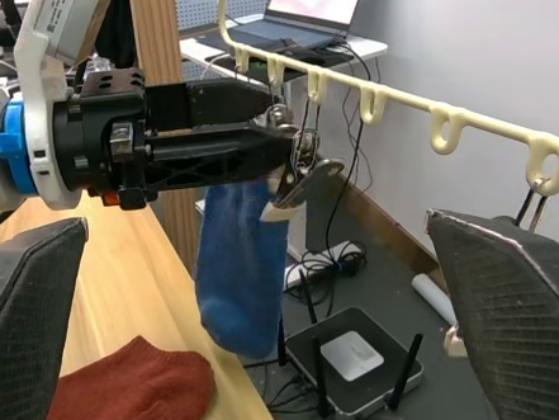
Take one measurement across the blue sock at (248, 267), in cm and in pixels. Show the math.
True size ≈ 6.3 cm
Edges: (198, 263), (283, 270)
Apparent size = √((283 − 198)² + (270 − 263)²) = 85 px
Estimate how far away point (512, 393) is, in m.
0.078
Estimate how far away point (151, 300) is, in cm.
45.9
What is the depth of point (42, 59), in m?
0.213
